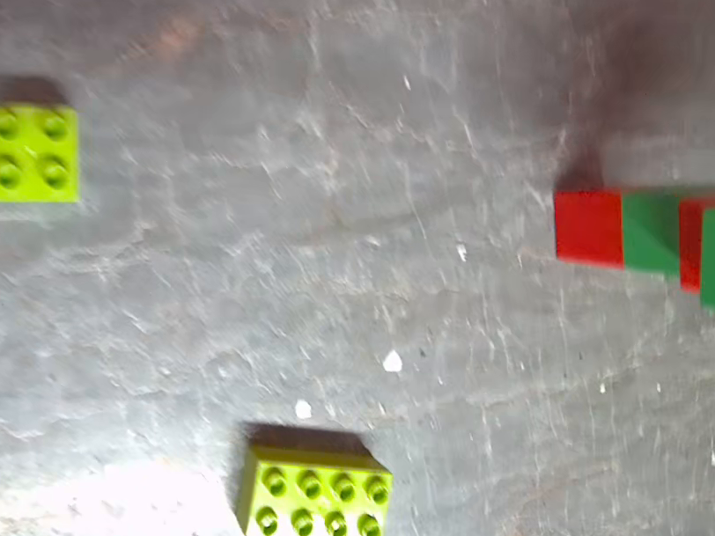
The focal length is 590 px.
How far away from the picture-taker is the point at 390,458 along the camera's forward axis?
0.297m

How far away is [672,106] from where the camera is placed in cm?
35.0

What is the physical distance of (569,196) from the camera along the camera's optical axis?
1.035 feet

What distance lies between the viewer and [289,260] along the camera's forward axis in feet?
0.860

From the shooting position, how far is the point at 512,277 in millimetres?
317

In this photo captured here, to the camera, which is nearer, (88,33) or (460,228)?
(88,33)

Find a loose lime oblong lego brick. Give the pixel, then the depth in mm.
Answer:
[313, 493], 256 mm

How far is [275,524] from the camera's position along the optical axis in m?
0.251

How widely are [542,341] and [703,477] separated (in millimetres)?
141

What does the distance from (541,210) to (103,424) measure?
0.753ft

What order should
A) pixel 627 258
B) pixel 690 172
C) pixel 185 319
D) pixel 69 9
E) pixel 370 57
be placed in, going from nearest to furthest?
1. pixel 69 9
2. pixel 185 319
3. pixel 370 57
4. pixel 627 258
5. pixel 690 172

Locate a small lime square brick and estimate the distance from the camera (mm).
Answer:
(29, 154), 191 mm

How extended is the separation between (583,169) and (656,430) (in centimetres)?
14.6

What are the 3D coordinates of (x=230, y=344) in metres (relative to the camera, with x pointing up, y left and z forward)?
(-0.031, 0.057, 0.254)

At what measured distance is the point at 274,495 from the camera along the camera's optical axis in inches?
9.74

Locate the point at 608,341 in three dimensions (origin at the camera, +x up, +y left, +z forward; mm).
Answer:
(-36, -127, 349)

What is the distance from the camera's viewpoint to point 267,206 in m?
0.255

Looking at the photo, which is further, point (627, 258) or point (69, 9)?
point (627, 258)

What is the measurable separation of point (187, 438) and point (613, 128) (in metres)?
0.257
